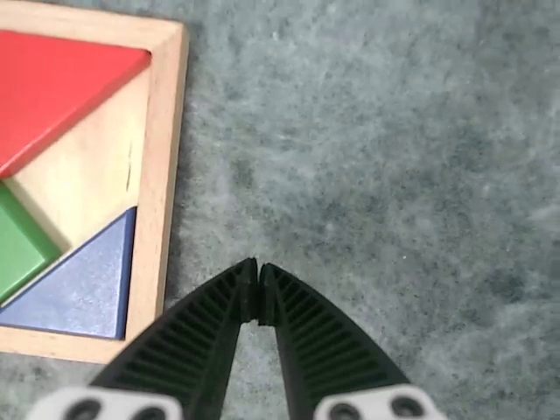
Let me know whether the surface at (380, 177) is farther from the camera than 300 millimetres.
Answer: No
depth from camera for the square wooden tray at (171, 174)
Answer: Roughly 141 millimetres
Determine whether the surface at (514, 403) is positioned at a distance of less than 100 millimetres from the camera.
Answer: No
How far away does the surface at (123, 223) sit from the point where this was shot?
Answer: Roughly 141 millimetres
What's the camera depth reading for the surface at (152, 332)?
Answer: Roughly 92 millimetres
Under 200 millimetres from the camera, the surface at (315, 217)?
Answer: Yes
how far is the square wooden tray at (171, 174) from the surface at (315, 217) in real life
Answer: Roughly 55 millimetres
